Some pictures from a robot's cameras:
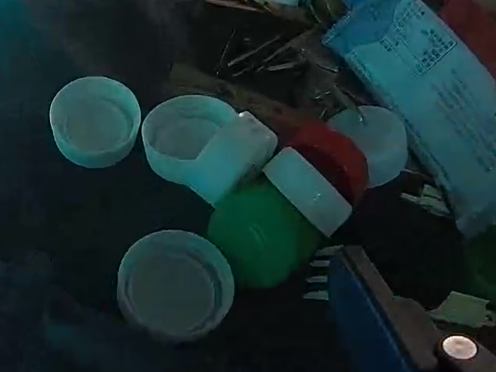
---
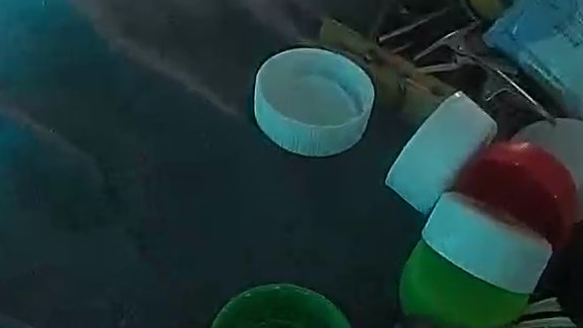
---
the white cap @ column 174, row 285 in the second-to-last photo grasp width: 0.032 meters
